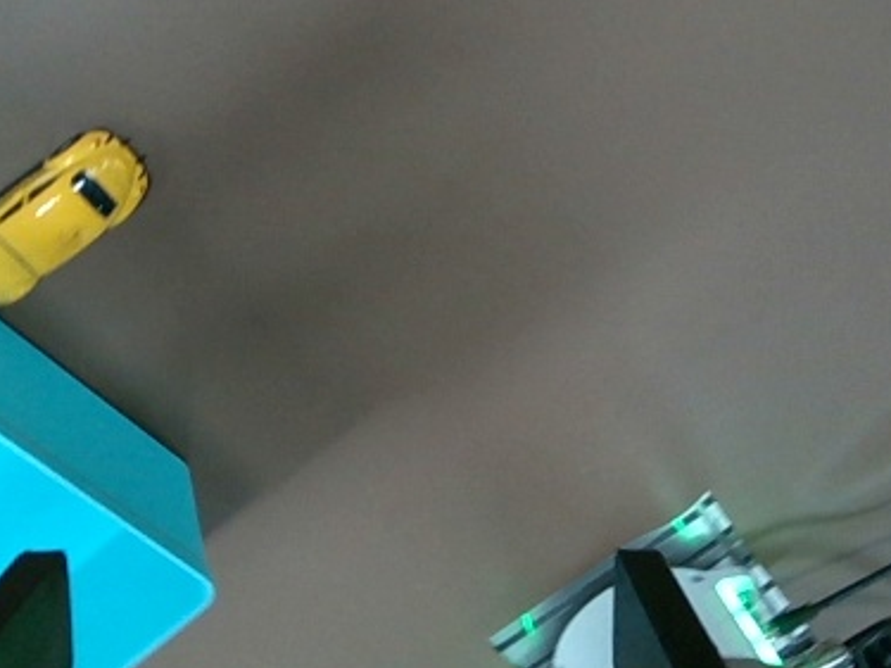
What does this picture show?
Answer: A plain grey-brown surface with a yellow toy car, a bright blue box-like object and a device with glowing green lights around its edges.
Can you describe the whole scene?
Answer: A yellow toy car sits at the left on a plain grey-brown surface, just above a bright blue object with flat sides and rounded corners. At the lower right is a grey and white device with green lights and dark cables. Two dark gripper fingers poke in from the bottom edge, and most of the surface is empty.
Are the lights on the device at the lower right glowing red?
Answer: No, they're green.
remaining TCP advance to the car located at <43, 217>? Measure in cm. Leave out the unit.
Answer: 27.9
